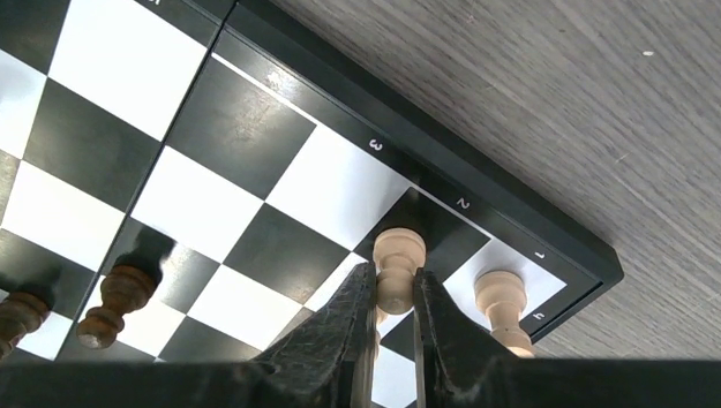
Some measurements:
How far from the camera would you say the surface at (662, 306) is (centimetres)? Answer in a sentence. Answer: It's roughly 18.3 cm from the lens.
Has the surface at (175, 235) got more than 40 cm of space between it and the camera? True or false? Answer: False
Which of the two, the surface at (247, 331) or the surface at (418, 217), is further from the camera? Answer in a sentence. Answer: I think the surface at (247, 331).
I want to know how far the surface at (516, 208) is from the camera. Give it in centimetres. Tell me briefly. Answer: Somewhere near 14.8 cm.
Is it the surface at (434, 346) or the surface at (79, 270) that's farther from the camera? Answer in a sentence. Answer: That's the surface at (79, 270).
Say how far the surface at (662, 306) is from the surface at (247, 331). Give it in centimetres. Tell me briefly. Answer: About 16.0 cm apart.
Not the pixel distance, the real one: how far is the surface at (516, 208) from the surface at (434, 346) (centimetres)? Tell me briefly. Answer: Roughly 7.7 cm.
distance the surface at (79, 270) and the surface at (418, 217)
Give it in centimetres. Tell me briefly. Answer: 12.1 cm or so.
